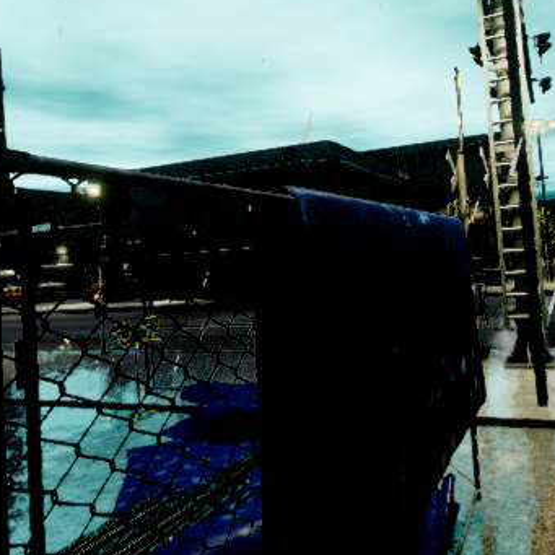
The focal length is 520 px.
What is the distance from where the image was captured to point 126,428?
34.4 ft

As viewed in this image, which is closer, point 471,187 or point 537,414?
point 537,414

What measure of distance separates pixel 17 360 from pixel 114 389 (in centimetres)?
1268

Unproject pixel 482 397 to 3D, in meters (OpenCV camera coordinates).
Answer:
(2.16, 1.25, 5.31)

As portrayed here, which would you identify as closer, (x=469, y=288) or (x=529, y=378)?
(x=469, y=288)

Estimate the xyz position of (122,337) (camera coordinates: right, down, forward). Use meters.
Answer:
(-2.81, 1.07, 10.69)

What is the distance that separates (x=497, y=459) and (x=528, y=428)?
129 cm

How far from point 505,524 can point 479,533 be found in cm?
32

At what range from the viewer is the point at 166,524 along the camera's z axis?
598 cm

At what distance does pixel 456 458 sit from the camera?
7.12 m

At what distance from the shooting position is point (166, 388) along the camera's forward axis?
12535mm

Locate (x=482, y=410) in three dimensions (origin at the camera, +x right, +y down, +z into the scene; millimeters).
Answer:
(3420, 2195, 8424)

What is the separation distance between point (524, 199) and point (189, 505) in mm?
6567

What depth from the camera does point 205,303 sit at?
36.9 meters

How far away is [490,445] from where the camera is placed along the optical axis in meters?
7.38

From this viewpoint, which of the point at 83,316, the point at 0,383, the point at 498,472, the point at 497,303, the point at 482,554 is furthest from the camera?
the point at 83,316

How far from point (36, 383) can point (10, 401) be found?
13735mm

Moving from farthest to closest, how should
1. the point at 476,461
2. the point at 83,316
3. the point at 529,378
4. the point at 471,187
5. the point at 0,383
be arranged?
1. the point at 471,187
2. the point at 83,316
3. the point at 529,378
4. the point at 476,461
5. the point at 0,383

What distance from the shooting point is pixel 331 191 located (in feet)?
119

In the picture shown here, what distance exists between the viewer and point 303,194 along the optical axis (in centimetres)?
213

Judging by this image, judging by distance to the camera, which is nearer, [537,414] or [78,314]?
[537,414]

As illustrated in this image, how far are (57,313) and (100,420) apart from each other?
33957 mm

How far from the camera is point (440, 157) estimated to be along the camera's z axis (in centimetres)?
6107
